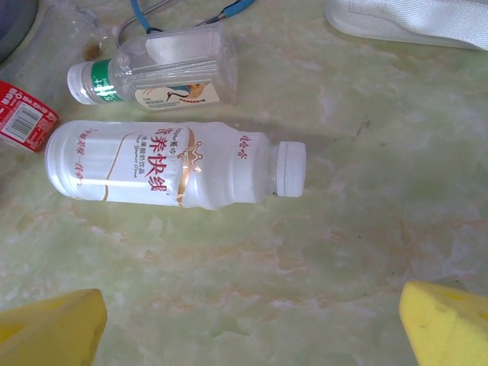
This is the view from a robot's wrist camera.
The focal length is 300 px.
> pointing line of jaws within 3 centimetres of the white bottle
no
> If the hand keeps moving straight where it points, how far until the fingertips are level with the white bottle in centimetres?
12.1 centimetres
